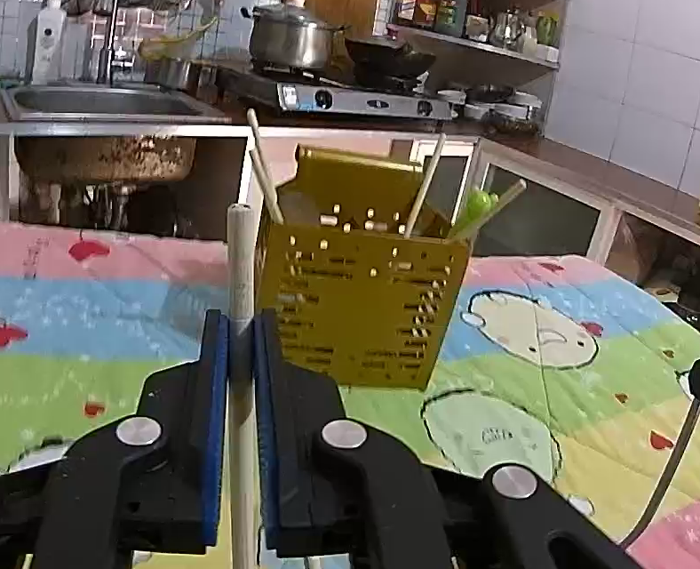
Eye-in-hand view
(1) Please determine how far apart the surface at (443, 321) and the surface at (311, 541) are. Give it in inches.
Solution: The surface at (311, 541) lies at a distance from the surface at (443, 321) of about 14.4 inches.
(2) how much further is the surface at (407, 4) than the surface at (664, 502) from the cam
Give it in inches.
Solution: The depth gap between the surface at (664, 502) and the farther surface at (407, 4) is 65.8 inches.
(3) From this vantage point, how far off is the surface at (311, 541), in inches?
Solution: Looking through the camera, the surface at (311, 541) is about 2.7 inches away.
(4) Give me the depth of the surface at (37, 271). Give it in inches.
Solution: The z-distance from the camera to the surface at (37, 271) is 17.6 inches.
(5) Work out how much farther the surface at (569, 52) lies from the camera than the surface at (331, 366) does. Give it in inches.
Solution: The range offset of the surface at (569, 52) beyond the surface at (331, 366) is 64.0 inches.
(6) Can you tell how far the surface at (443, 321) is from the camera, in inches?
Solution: The range from the camera to the surface at (443, 321) is 16.8 inches.
